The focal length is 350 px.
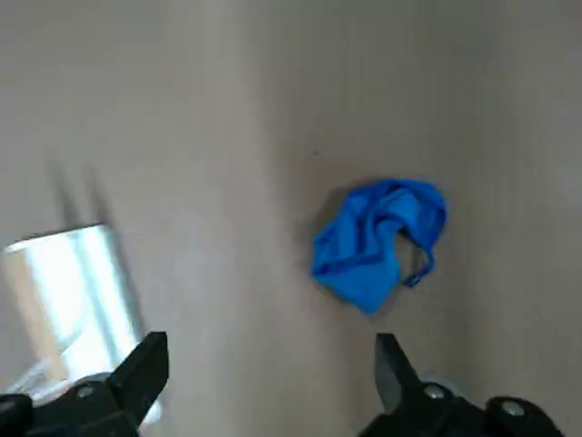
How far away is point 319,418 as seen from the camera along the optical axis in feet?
1.428

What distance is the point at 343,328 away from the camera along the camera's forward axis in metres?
0.418

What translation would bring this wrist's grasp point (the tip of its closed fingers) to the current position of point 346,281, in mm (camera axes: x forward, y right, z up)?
(221, 65, -11)

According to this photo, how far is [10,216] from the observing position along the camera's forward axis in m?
0.379

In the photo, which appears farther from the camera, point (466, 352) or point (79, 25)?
point (466, 352)

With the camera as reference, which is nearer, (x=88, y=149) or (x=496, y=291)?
(x=88, y=149)

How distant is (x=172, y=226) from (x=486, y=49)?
0.386 m

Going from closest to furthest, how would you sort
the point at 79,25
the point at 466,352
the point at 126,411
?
1. the point at 126,411
2. the point at 79,25
3. the point at 466,352

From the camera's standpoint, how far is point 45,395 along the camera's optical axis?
30.3 cm

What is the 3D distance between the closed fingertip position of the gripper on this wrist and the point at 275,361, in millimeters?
288

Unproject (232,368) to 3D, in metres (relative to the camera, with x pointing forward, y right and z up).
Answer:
(0.419, -0.072, -0.172)

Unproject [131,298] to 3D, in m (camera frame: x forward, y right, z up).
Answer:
(0.399, -0.183, -0.085)

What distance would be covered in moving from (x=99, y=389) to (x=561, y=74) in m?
0.490

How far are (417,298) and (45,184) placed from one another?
435 millimetres

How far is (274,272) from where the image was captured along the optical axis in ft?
1.321

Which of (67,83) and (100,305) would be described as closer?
(67,83)

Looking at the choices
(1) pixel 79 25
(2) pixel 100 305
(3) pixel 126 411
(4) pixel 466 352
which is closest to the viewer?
(3) pixel 126 411

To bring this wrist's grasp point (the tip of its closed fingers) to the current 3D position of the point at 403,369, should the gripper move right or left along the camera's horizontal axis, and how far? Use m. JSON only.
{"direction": "right", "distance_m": 0.043}

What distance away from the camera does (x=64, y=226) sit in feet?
1.257

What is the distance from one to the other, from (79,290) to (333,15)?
404 millimetres

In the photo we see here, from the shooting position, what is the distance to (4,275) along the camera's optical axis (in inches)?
15.31

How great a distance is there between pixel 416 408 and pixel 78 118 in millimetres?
407

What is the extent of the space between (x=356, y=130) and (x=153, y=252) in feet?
0.853

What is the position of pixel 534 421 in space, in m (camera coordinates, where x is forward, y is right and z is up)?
(0.085, 0.058, -0.048)

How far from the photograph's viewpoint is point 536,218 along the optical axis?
40.4cm

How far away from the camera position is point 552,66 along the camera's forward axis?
376 millimetres

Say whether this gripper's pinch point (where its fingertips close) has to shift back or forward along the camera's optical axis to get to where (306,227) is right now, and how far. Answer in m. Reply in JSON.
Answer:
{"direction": "forward", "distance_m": 0.240}
